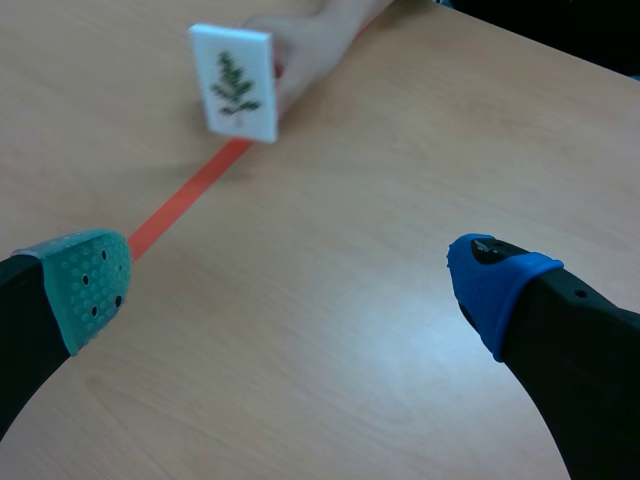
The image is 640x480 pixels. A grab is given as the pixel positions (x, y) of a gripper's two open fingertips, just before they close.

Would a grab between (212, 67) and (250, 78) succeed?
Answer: No

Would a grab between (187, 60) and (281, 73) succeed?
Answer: Yes

